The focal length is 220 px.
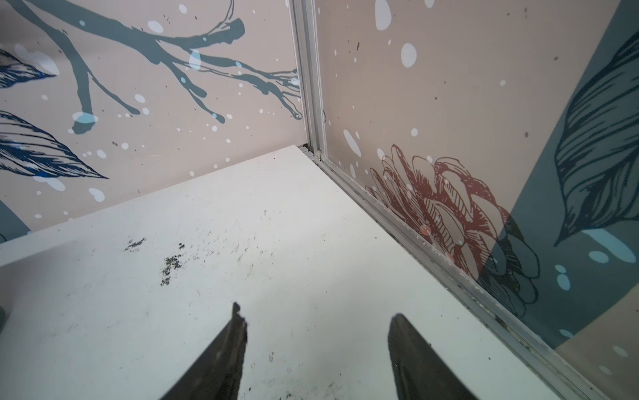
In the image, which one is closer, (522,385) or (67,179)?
(522,385)

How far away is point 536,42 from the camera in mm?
164

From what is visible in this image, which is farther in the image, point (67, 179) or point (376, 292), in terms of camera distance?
point (67, 179)

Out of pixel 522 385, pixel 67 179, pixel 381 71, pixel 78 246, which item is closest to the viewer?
pixel 522 385

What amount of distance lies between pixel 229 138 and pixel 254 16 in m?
0.225

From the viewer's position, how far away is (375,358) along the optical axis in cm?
20.8

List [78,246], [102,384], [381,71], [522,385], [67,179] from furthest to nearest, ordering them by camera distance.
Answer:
[67,179]
[78,246]
[381,71]
[102,384]
[522,385]

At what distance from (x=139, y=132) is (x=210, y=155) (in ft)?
0.414

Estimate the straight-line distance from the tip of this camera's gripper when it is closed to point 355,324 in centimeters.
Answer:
16.0

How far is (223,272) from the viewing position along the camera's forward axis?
29.4 centimetres

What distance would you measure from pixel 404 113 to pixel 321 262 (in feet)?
0.703

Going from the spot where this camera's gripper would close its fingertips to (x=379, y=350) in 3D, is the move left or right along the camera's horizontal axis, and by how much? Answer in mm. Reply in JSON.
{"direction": "right", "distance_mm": 60}

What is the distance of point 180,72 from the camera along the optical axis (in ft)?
1.346

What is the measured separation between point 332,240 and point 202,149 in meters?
0.353

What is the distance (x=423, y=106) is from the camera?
0.879ft

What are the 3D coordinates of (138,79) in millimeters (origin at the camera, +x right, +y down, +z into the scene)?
(-313, -191, 388)

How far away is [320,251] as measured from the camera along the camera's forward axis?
1.002 feet

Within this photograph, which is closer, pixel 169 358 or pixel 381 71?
pixel 169 358

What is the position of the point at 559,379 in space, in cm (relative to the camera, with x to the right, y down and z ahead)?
(21.5, 15.2, 19.9)

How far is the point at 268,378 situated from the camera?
0.667 feet

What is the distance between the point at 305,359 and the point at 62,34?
0.530 meters

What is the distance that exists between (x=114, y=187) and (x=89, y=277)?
0.652 feet

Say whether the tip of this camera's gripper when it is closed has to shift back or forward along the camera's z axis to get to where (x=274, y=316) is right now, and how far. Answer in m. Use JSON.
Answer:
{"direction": "forward", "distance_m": 0.151}

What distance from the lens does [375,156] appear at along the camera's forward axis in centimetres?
39.1

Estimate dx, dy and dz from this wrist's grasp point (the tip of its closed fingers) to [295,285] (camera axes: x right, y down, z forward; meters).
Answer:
(-0.026, 0.050, 0.176)

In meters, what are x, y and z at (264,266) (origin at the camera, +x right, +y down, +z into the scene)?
(-0.071, 0.086, 0.295)

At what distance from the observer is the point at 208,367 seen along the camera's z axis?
0.064 meters
